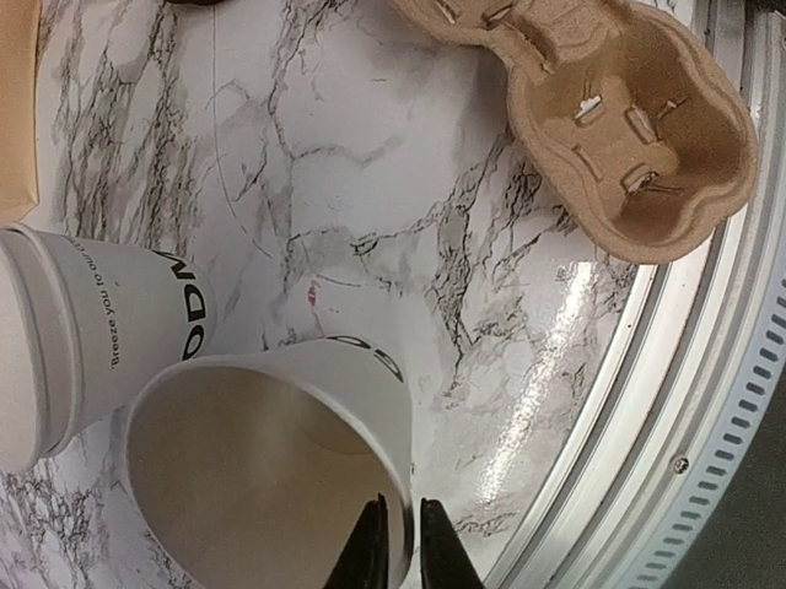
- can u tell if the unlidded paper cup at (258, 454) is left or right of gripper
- left
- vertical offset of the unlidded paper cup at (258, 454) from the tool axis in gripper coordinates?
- down: 3.3 centimetres
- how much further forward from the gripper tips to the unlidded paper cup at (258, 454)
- 5.2 centimetres
